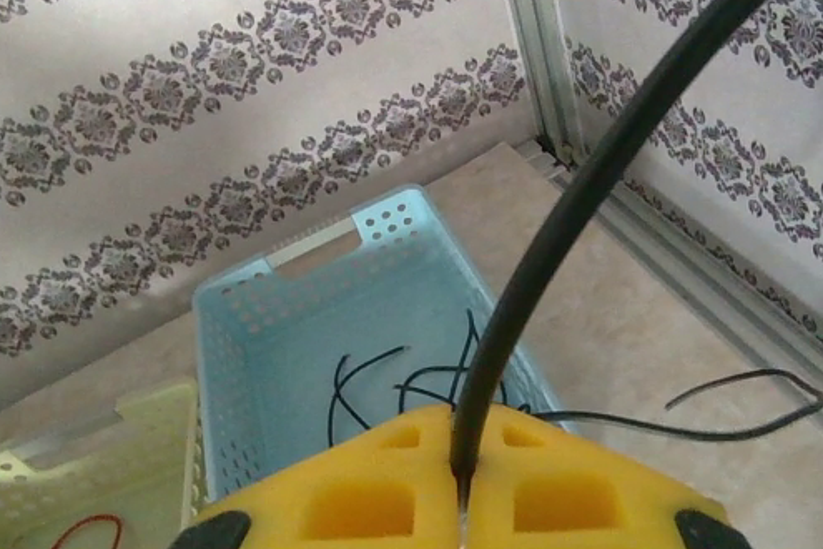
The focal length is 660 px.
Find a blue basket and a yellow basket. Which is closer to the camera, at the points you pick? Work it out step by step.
Blue basket: pixel (278, 330), depth ≈ 58.1 cm
Yellow basket: pixel (127, 463), depth ≈ 48.6 cm
Compare the depths: 48.6 < 58.1
Answer: yellow basket
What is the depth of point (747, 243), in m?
0.522
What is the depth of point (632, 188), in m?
0.662
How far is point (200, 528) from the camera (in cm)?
6.1
